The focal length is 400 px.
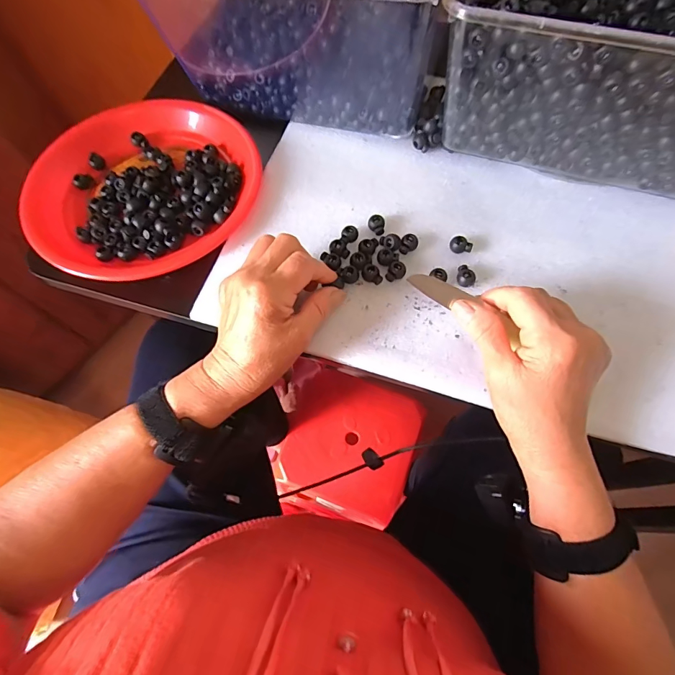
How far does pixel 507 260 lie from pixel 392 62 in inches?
9.85

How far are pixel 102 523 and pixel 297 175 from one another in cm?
35.0

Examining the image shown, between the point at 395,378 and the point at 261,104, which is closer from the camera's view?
the point at 395,378

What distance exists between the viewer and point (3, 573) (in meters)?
0.26

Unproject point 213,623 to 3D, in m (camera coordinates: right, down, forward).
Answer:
(-0.060, 0.139, 0.196)

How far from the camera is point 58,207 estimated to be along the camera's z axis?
1.346 ft

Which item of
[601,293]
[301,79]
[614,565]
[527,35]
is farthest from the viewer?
[301,79]

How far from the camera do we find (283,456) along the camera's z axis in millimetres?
773

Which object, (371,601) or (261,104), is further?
(261,104)

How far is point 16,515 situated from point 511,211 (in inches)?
18.39

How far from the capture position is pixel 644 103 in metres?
0.31

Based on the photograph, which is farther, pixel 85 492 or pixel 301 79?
pixel 301 79

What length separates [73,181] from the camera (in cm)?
42.1

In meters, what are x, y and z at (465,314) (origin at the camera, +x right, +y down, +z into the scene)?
(0.095, -0.017, 0.299)

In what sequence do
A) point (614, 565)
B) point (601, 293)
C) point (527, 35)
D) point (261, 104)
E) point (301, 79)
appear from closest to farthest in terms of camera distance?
point (614, 565) < point (527, 35) < point (601, 293) < point (301, 79) < point (261, 104)

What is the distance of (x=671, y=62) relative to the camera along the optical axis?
0.918 ft

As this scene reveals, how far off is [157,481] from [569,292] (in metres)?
0.38

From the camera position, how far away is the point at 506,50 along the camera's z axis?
0.31 m

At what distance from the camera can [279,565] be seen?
0.909 ft

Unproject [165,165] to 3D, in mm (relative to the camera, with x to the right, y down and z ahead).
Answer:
(-178, -178, 417)

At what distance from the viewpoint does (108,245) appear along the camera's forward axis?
38.5cm

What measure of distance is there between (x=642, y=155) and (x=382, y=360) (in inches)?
11.24

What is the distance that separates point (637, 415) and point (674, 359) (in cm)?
5.9
